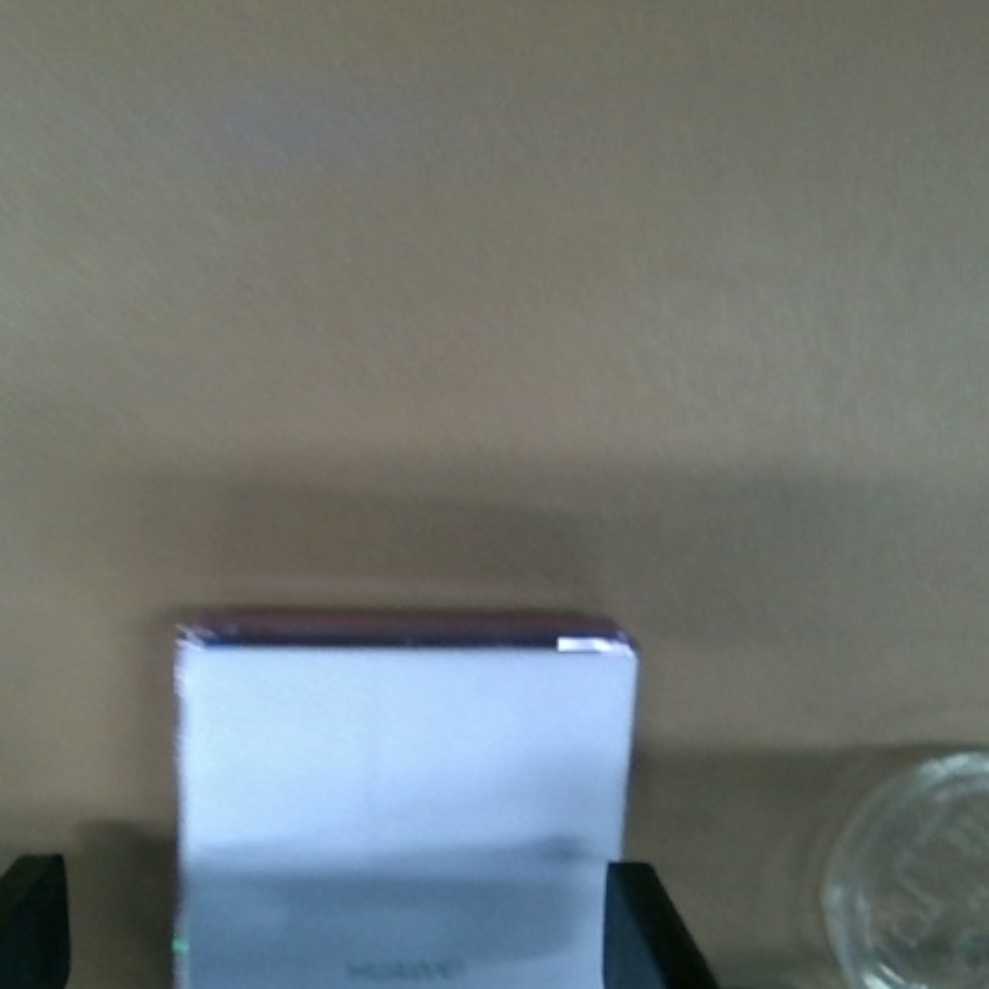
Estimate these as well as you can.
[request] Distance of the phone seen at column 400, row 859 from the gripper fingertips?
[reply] 1.5 centimeters
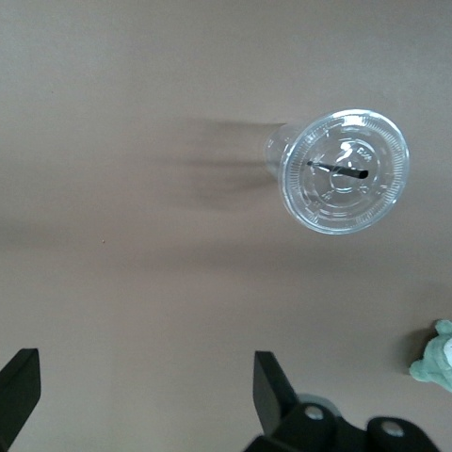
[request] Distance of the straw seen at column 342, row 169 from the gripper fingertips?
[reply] 20.8 centimeters
